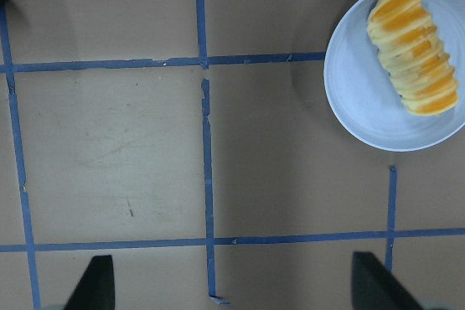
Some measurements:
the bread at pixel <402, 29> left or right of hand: Right.
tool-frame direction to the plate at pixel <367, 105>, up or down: Up.
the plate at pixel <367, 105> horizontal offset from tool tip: Right 19.5 cm.
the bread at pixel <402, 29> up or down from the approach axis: Up.
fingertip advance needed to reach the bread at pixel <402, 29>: 28.6 cm.
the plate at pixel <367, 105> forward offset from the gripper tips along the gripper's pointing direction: 33.3 cm.
